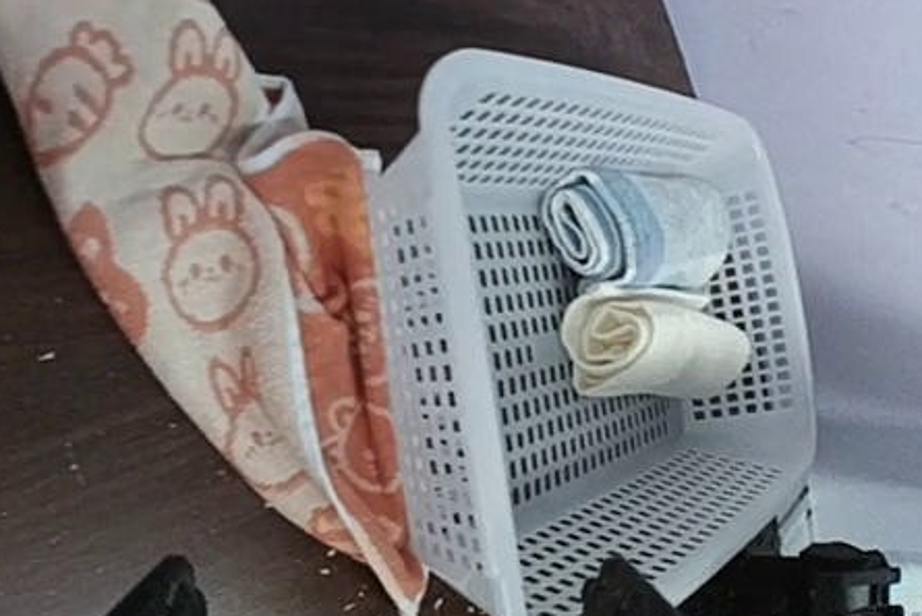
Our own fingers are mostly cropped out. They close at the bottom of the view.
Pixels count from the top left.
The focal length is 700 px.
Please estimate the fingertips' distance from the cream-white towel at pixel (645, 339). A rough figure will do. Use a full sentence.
The separation between the fingertips and the cream-white towel at pixel (645, 339) measures 33cm.
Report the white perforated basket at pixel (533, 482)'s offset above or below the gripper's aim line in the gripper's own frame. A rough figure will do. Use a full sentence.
The up/down move of the end effector in its own frame that lines it up with the white perforated basket at pixel (533, 482) is 21cm down.
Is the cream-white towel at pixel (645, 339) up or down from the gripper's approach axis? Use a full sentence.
To aim directly at the cream-white towel at pixel (645, 339), the end effector must shift, in its own frame, down.
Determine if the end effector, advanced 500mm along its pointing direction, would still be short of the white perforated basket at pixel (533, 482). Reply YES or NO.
NO.
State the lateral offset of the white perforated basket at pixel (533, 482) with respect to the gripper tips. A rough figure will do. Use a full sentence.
Seen from the wrist camera, the white perforated basket at pixel (533, 482) is offset from the fingertips by 8cm right.
